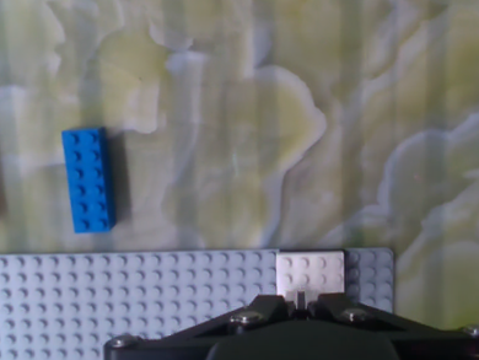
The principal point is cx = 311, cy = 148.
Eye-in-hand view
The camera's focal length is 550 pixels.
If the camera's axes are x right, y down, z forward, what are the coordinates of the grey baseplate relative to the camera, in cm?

(-14.0, 7.9, 26.7)

